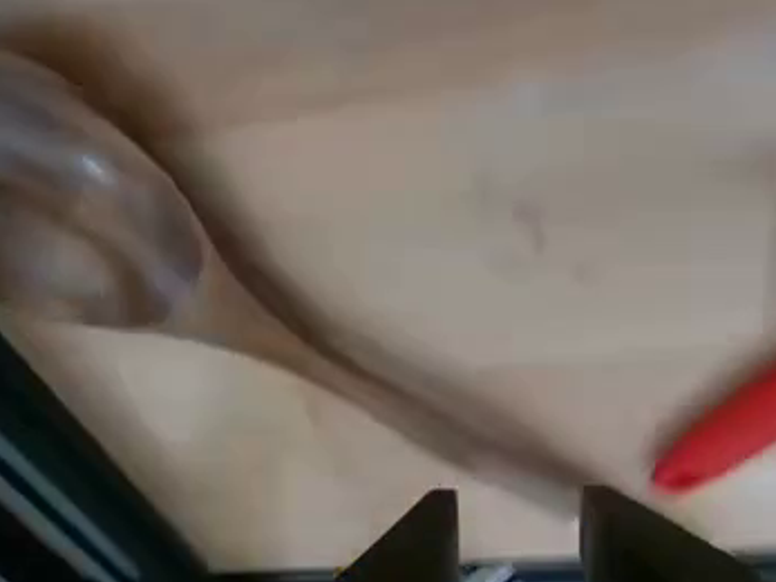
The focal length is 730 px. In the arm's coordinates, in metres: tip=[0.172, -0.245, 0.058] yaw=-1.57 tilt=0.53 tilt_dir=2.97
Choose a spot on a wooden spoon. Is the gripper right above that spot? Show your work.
Wooden spoon: pixel (19, 189)
Going straight down, the gripper lands at: (526, 235)
Gap right in the image ≈ -0.098 m
Gap up in the image ≈ 0.015 m
Image right, in the arm's axes = (cos(yaw), sin(yaw)) = (cos(-1.57), sin(-1.57)) = (0.001, -1.000)
Image up, in the arm's axes = (-sin(yaw), cos(yaw)) = (1.000, 0.001)
Move = gap right × image right + gap up × image up = -0.098 × (0.001, -1.000) + 0.015 × (1.000, 0.001) = (0.015, 0.098) m
Goal = tip + move = (0.172, -0.245) + (0.015, 0.098) = (0.187, -0.147) m
Distance to move = √(0.015² + 0.098²) = 0.099 m
Lined up (within 0.02 m)? 0.099 ≥ 0.02, so no
